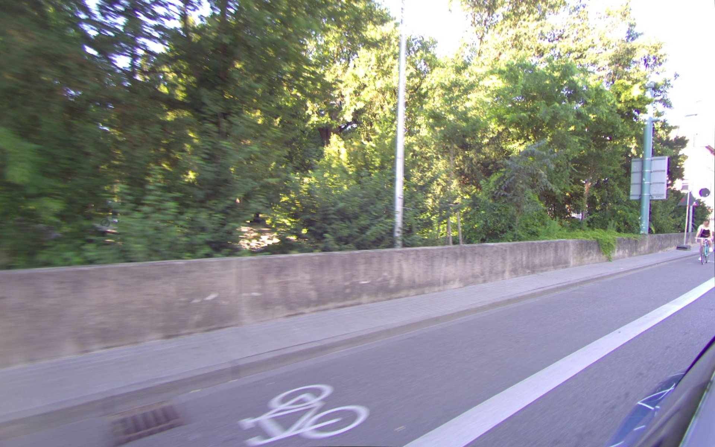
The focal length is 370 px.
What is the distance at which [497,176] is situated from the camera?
12685 mm

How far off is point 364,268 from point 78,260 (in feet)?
12.0

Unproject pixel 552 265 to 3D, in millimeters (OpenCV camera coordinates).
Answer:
(5296, 1178, 9776)

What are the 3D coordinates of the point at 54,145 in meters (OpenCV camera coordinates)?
(-3.49, -0.83, 4.33)

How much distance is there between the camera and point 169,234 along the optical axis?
496 cm

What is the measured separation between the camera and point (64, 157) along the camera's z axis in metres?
4.44

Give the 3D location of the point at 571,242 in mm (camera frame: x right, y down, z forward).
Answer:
(6155, 631, 10429)

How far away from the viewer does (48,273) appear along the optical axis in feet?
11.1

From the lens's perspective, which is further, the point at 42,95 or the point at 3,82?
the point at 42,95

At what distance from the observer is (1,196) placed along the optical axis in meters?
3.97

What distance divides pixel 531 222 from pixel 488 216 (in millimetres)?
2136

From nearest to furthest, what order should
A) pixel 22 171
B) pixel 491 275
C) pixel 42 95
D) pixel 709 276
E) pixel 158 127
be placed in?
1. pixel 22 171
2. pixel 42 95
3. pixel 158 127
4. pixel 491 275
5. pixel 709 276

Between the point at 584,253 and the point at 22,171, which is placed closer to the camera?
the point at 22,171

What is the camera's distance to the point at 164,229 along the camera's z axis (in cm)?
493

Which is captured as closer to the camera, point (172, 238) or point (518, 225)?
point (172, 238)

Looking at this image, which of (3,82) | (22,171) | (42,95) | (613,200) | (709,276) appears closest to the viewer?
(22,171)

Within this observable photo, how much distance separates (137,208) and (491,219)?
1050 cm

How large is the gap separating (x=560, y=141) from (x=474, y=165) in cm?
385

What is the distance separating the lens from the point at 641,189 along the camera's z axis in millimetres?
17422

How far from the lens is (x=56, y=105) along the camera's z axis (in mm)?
4743

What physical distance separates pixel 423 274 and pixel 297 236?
231cm

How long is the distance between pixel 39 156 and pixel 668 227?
25872 millimetres

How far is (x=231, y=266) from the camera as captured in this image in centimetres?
445
